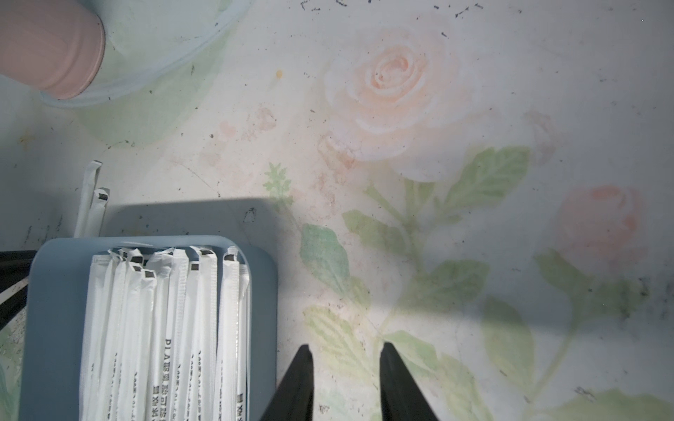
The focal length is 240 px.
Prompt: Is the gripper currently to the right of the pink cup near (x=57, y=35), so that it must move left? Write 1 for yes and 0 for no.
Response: 1

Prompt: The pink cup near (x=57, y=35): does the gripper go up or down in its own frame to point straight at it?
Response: It's up in the gripper's frame.

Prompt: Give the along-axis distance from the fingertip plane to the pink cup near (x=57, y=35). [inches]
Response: I'd say 7.4 in.

